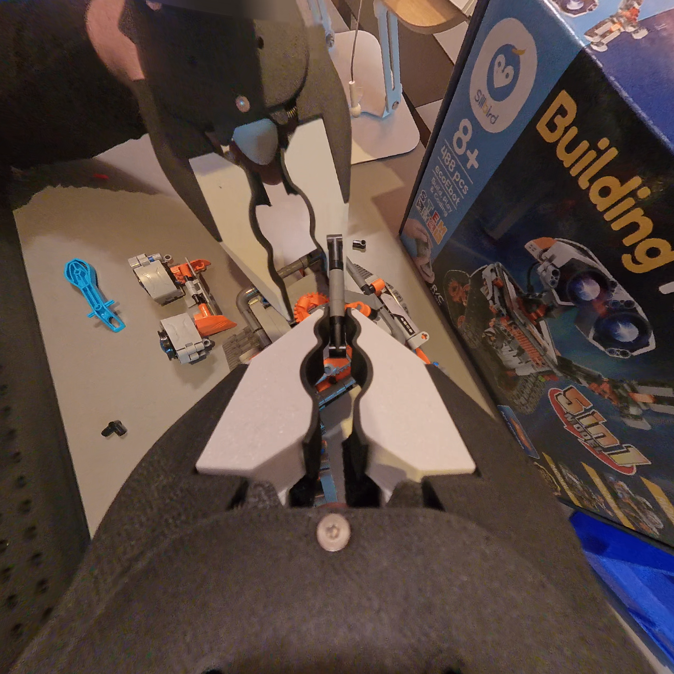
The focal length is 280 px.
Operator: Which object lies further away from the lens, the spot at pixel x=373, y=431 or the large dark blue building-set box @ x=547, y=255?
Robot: Probably the large dark blue building-set box @ x=547, y=255.
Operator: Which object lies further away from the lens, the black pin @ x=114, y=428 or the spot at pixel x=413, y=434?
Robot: Probably the black pin @ x=114, y=428.
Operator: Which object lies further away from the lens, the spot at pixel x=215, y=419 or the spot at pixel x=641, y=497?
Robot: Probably the spot at pixel x=641, y=497.
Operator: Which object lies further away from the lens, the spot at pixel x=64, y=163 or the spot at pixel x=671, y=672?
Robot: Probably the spot at pixel x=64, y=163.
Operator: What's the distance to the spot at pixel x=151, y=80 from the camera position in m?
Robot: I'd estimate 0.123 m.
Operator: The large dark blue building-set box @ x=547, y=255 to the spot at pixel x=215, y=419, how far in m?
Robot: About 0.195 m, straight-line.
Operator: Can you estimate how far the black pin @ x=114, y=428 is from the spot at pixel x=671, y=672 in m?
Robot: 0.549 m or so.
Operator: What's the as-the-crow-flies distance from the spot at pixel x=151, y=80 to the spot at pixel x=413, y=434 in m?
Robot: Around 0.177 m, point to point.
